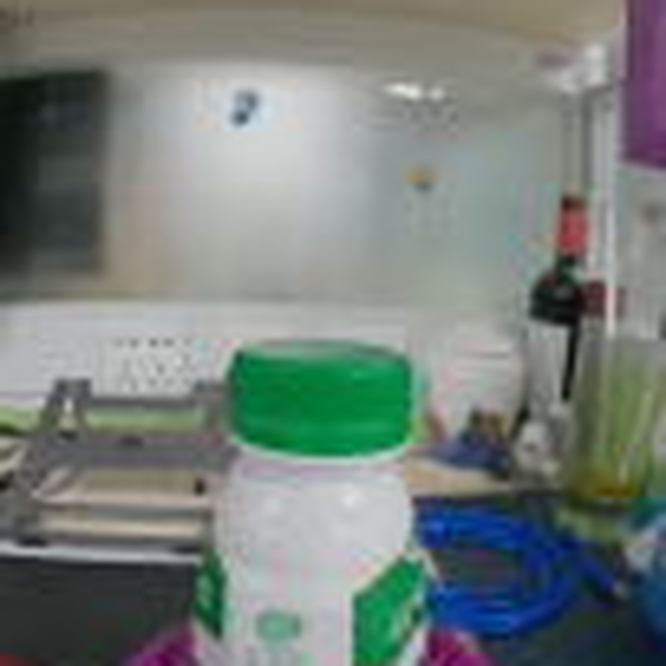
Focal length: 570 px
Where along the depth axis is the surface at (297,375), counting from the camera in m? Answer in JSON.
Answer:
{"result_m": 0.092}
So is the surface at (199,16) further from the camera than 0.74 m, would you say? Answer in JSON.
Answer:
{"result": false}
The surface at (29,257) — depth in m? Answer in JSON.
Answer:
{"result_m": 0.558}
How far does the camera sit from the surface at (525,617) in m? Answer in JSON.
Answer:
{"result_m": 0.309}
